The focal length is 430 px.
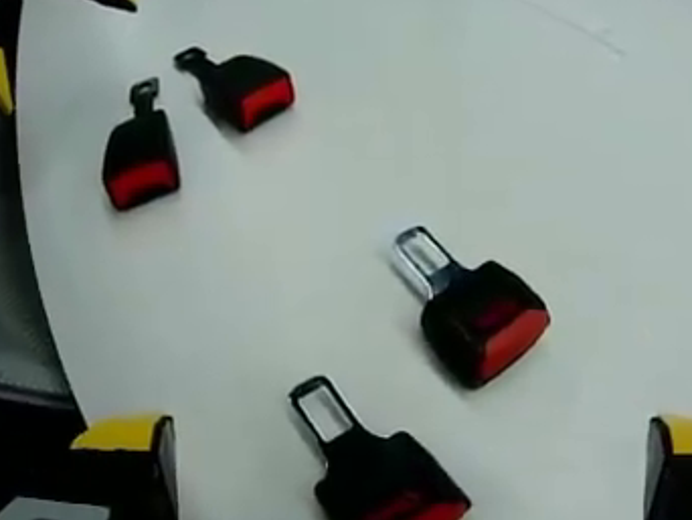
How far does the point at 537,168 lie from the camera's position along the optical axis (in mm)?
286

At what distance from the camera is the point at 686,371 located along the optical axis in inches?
7.51

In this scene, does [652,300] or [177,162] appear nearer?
[652,300]

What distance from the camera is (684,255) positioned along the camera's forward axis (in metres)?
0.239

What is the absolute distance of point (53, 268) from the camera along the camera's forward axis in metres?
0.240

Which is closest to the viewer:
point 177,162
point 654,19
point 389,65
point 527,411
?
point 527,411

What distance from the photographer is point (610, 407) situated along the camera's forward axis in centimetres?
18.4

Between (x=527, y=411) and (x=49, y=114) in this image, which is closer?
(x=527, y=411)

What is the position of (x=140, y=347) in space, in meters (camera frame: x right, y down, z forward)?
(-0.112, 0.047, 0.211)

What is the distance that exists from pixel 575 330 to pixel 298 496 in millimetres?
168

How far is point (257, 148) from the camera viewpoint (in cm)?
29.7

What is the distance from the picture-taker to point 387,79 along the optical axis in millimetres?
348

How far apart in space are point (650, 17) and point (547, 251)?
591 mm

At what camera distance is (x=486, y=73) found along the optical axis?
0.362m

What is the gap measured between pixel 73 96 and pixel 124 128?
6.75 inches

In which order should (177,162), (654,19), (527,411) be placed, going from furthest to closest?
1. (654,19)
2. (177,162)
3. (527,411)

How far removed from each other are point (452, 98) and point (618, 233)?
0.175 meters

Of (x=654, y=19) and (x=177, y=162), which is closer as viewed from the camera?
(x=177, y=162)

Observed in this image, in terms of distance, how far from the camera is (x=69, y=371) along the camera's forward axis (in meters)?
0.201

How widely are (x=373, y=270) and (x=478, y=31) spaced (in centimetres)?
34.3

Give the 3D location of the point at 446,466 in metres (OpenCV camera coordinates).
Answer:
(0.043, 0.095, 0.176)

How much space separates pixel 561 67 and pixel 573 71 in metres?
0.014

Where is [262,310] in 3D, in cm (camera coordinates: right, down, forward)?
(-4.5, 2.7, 22.4)
